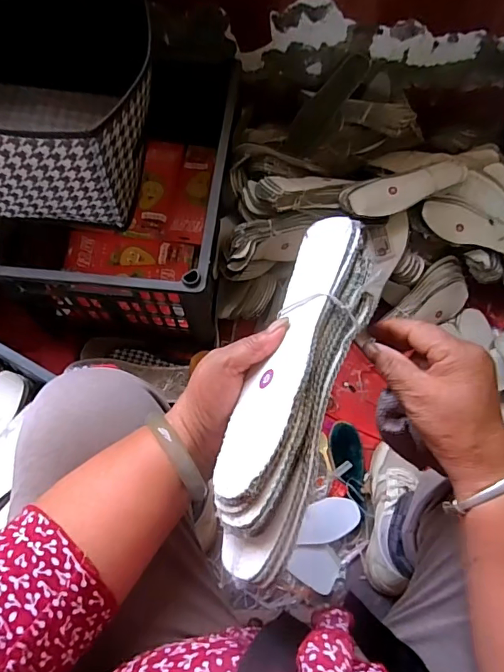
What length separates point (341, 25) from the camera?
2.789ft

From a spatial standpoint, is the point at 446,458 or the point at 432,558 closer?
the point at 446,458

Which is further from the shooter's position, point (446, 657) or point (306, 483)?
point (446, 657)

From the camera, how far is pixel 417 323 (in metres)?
0.325

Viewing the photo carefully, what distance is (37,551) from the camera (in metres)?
0.284

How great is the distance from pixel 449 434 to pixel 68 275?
550 mm

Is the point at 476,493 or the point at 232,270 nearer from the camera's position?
the point at 476,493

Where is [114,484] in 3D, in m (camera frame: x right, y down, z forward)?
(-0.094, 0.101, 0.308)

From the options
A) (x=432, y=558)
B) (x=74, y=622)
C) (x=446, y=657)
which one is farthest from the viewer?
(x=432, y=558)

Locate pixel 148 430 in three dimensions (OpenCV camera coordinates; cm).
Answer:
(-7.7, 7.1, 33.8)

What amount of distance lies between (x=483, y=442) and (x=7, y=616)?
305mm

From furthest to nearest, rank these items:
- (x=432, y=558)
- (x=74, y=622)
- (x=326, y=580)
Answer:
(x=326, y=580)
(x=432, y=558)
(x=74, y=622)

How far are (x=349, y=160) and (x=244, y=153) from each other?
0.258 m

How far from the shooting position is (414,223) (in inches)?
33.45

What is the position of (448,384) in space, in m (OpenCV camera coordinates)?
(0.128, 0.032, 0.295)

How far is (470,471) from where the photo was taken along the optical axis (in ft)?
0.945

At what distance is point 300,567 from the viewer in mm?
733

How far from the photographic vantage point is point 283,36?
2.822 feet

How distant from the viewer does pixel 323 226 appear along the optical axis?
372mm

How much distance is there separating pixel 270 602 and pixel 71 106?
2.934ft

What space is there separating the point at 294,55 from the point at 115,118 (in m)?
0.513

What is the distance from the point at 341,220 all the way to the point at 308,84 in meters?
0.744

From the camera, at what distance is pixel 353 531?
753mm
